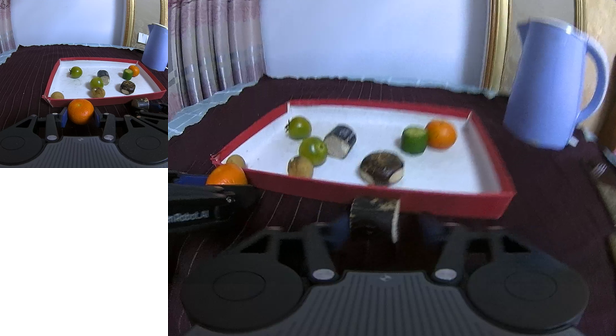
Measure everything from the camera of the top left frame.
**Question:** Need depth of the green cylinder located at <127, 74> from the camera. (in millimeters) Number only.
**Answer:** 279

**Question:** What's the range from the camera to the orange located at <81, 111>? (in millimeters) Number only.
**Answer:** 127

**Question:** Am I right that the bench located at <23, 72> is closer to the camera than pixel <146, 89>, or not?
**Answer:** No.

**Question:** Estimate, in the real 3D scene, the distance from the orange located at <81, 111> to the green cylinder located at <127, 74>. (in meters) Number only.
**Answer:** 0.217

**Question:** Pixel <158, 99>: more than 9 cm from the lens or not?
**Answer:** Yes.

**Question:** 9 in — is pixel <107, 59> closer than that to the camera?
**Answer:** No.

